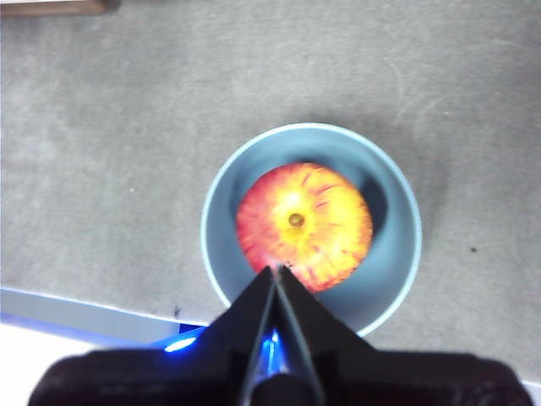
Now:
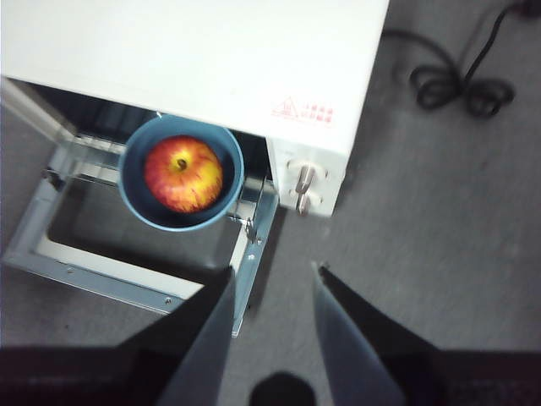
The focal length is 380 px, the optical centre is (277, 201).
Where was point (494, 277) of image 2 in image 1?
out of view
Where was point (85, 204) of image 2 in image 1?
out of view
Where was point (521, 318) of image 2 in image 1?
out of view
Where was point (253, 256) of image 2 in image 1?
out of view
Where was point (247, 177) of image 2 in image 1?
out of view
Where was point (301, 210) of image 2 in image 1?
out of view
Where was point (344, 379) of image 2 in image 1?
on the gripper
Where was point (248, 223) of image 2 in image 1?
out of view
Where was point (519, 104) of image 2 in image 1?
out of view
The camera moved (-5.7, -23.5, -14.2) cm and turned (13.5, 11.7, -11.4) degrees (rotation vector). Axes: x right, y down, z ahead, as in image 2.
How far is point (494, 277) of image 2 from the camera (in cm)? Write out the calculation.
Match in image 1: out of view, so can't triangulate
Estimated depth ≈ 45.2 cm
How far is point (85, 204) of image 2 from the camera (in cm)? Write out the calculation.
Match in image 1: out of view, so can't triangulate
Estimated depth ≈ 50.2 cm
